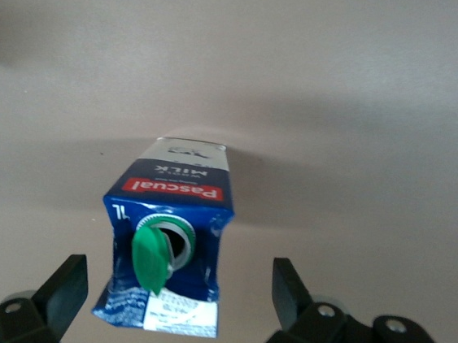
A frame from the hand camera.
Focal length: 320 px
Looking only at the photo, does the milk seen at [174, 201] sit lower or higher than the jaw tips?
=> Higher.
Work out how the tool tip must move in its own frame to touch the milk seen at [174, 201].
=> Left: 0.3 centimetres; up: 3.7 centimetres; forward: 0.6 centimetres.
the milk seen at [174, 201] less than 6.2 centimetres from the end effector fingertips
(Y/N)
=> Y.
